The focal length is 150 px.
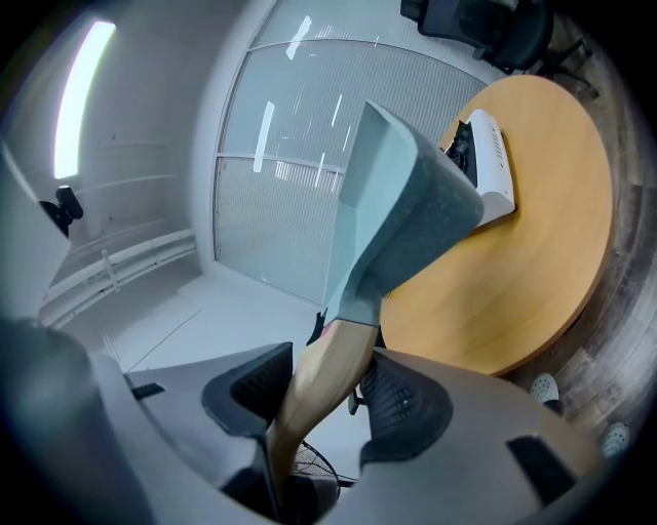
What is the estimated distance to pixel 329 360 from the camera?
7.3cm

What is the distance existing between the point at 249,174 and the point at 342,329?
1.34 m

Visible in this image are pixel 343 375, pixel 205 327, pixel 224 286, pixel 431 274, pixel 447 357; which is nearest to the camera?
pixel 343 375

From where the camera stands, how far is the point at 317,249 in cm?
114.8

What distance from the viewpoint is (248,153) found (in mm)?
963

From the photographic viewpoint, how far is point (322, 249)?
3.738 ft

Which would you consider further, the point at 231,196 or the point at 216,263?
the point at 216,263

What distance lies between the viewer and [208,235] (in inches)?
52.34

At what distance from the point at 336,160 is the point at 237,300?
1482 millimetres

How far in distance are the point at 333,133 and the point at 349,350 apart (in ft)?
3.73

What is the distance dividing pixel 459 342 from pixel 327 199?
1.00 meters

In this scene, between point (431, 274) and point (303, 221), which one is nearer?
point (431, 274)

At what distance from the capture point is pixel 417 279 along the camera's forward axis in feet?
1.55

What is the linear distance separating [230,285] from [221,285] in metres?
0.11

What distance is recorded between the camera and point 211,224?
1249mm

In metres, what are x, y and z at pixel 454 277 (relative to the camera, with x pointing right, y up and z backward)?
(0.282, -0.029, -0.293)

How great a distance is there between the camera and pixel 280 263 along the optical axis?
4.163ft

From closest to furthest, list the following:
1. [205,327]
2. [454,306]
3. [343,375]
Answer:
[343,375], [454,306], [205,327]

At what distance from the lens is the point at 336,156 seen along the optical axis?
865mm

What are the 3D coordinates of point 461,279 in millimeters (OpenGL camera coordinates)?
(278, -31, -266)

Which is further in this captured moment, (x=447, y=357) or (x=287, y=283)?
(x=287, y=283)

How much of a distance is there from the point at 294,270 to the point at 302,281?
11.9 cm

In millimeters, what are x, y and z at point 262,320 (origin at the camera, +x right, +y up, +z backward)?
(-592, -501, -1282)
